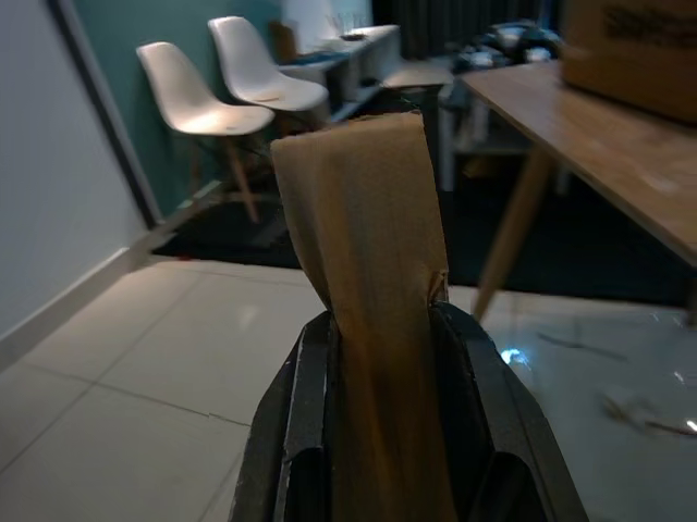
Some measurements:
The camera is separated from the point at x=517, y=401 by 71mm.
The point at x=646, y=158 appears at a camera distance of 425mm.
The actual distance between the point at x=327, y=384 and the point at x=430, y=401 is close to 30mm.
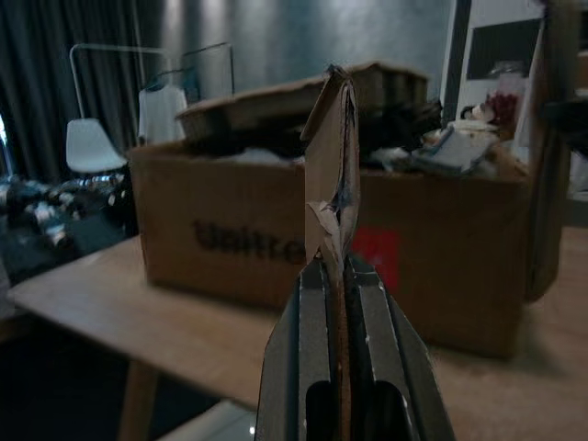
The camera is separated from the point at x=241, y=132 by 513mm.
The point at x=232, y=132 appears at a camera distance of 517mm.
The actual distance between the point at x=77, y=335 and the point at x=241, y=132 is close to 314mm.
